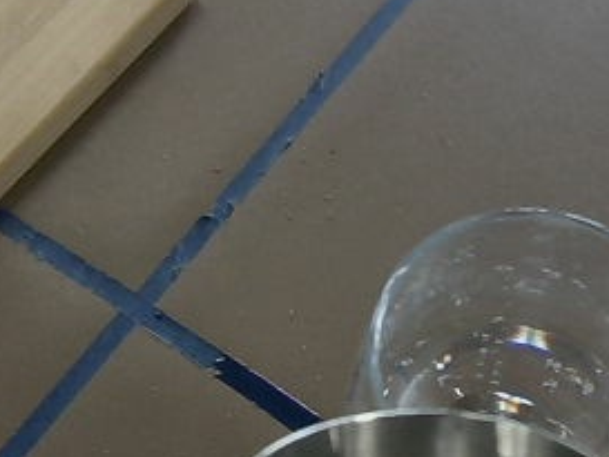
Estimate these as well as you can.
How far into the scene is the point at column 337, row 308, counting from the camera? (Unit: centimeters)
About 42.0 cm
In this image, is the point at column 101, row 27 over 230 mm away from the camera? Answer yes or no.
Yes
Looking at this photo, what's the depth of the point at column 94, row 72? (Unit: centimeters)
About 47.1 cm
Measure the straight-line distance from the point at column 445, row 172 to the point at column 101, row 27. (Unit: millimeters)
About 169 mm
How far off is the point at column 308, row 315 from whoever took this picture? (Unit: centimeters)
About 42.0 cm
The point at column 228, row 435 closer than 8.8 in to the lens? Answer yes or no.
No
